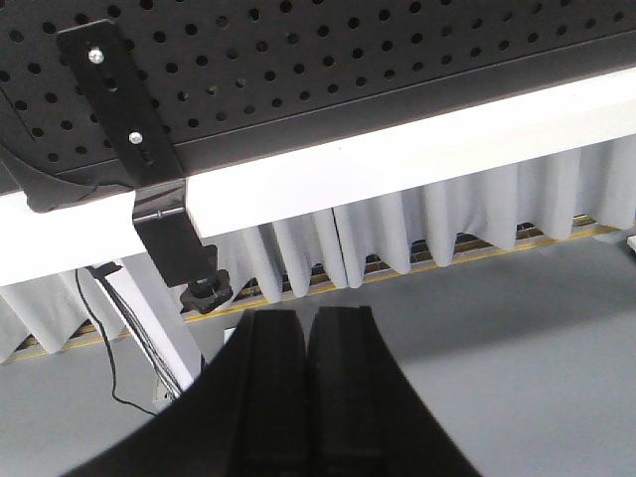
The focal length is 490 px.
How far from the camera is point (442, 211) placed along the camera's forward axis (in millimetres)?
1223

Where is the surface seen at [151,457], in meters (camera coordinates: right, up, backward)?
(-0.019, -0.030, -0.062)

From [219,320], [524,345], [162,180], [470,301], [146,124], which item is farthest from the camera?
[219,320]

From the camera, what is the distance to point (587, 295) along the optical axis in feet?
3.899

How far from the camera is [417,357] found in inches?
45.42

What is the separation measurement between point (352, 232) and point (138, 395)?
666 mm

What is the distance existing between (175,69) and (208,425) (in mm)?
231

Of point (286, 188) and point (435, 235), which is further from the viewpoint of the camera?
point (435, 235)

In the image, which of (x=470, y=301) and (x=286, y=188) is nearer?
(x=286, y=188)

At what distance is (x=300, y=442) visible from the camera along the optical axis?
71 millimetres

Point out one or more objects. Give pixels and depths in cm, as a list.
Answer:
- white table (417,139): 29.1 cm

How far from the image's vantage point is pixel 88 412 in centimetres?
121.1

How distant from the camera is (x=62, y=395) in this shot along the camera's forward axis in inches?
49.91

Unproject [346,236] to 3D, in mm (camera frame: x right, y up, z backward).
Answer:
(101, -46, -1222)

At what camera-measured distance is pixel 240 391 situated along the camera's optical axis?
0.080 meters

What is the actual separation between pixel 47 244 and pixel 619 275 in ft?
4.305

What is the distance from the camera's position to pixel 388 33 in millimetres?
266

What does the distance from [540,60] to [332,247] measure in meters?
0.977
